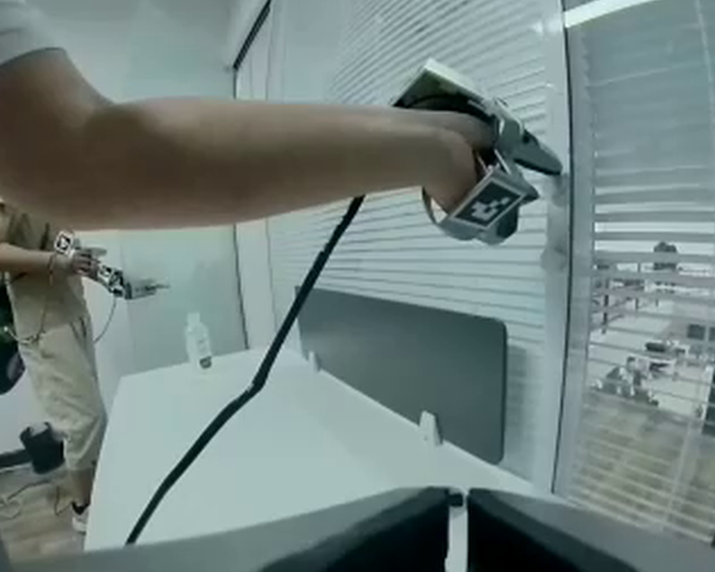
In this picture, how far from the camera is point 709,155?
8.9 inches
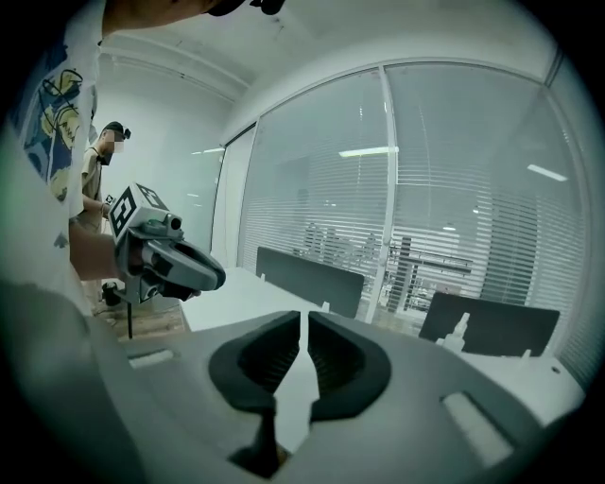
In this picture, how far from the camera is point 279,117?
46.2 inches
